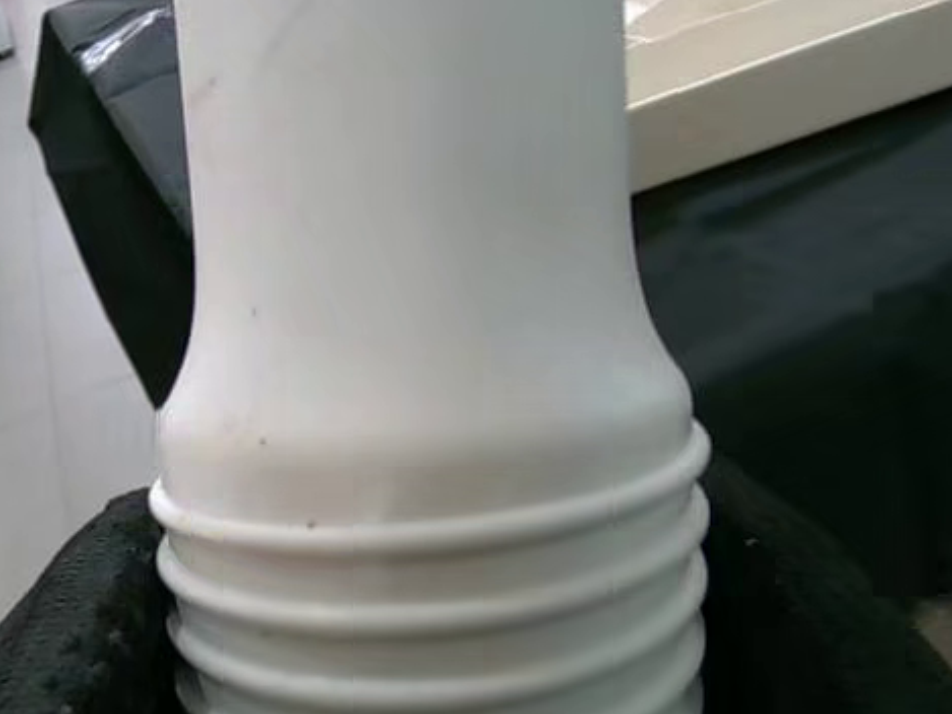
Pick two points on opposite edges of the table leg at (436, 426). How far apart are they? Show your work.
Real size ≈ 4.7 cm
Endpoints: (159, 426), (701, 426)
Apparent size = 701 − 159 = 542 px
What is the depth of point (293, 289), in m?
0.06
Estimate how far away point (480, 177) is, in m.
0.06
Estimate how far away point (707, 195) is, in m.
0.30
